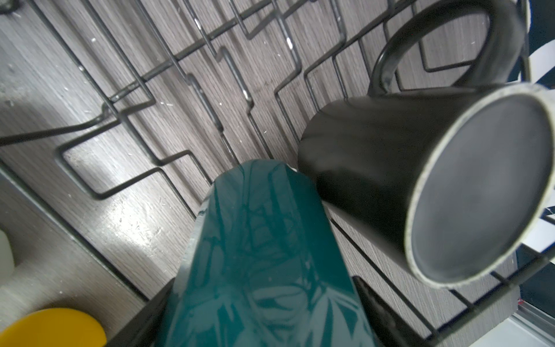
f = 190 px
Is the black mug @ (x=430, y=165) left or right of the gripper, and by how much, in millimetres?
56 millimetres right.
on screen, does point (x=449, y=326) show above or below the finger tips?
Below.
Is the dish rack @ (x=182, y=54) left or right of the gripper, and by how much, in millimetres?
62 millimetres left.
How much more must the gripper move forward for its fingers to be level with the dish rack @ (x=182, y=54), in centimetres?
9.8 centimetres.
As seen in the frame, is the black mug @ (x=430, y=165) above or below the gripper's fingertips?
Above.
